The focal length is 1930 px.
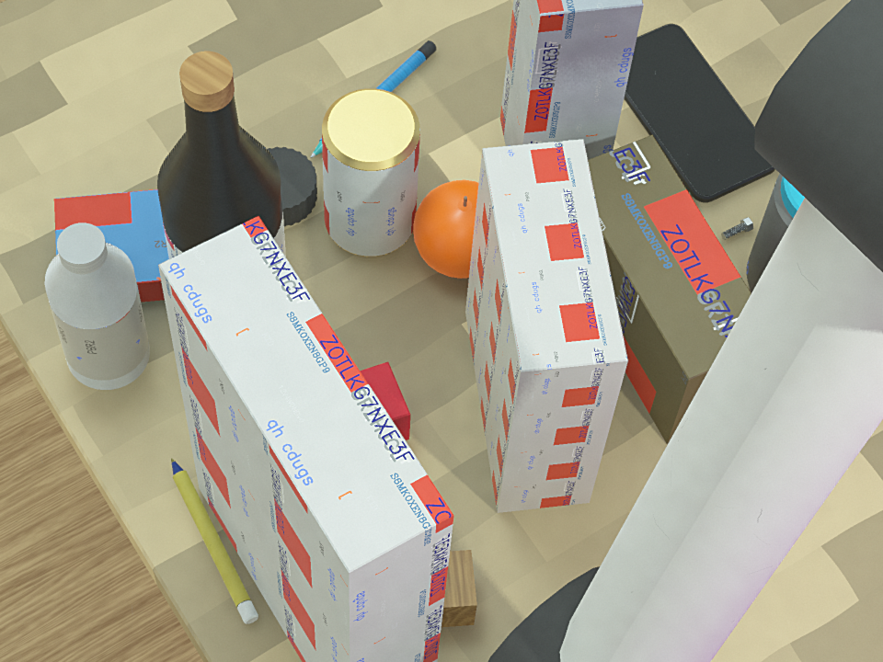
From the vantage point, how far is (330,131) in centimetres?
128.8

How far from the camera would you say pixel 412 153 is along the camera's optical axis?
1289mm

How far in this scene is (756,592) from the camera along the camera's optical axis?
94.0 centimetres

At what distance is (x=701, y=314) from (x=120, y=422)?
1.311 feet

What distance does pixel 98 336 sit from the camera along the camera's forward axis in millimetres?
1258

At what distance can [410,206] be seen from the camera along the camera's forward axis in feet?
4.432

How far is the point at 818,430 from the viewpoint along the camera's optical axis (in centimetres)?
80.3

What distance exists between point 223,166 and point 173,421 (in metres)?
0.242

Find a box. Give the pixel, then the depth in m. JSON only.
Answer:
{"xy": [663, 278], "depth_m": 1.270}

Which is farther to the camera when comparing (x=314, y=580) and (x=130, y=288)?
(x=130, y=288)

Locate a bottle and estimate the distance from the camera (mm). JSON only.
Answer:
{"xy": [97, 309], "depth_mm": 1233}

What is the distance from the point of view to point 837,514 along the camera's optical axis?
1305 mm

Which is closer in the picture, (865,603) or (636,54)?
(865,603)

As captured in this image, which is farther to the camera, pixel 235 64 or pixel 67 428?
pixel 235 64

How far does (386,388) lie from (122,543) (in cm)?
70.7

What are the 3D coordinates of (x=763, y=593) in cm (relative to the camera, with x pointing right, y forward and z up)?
(21.3, 127.6, -17.4)

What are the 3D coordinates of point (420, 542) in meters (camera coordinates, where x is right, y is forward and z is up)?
(-0.010, 0.975, -0.107)

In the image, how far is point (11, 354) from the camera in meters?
2.010

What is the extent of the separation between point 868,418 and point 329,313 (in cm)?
61.8
